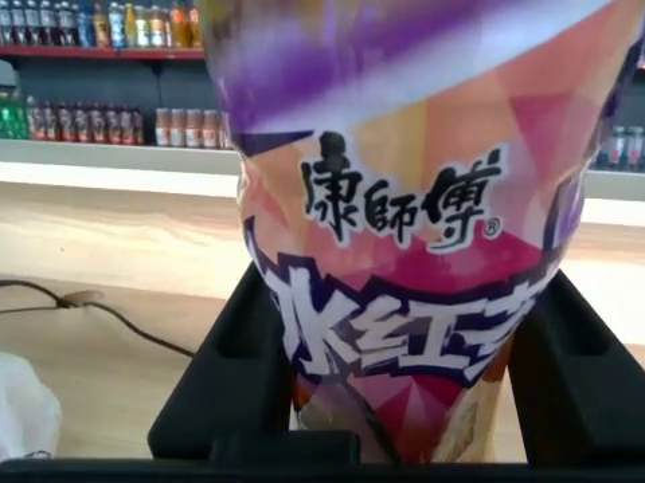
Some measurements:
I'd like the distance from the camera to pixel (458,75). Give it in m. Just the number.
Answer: 0.051
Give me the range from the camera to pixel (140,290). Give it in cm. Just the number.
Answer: 57.0
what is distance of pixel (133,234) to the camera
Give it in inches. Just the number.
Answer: 21.5
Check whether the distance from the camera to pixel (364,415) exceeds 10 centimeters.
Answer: No
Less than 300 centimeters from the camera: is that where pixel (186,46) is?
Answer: Yes
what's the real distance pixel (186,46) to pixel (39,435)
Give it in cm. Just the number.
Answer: 179.4
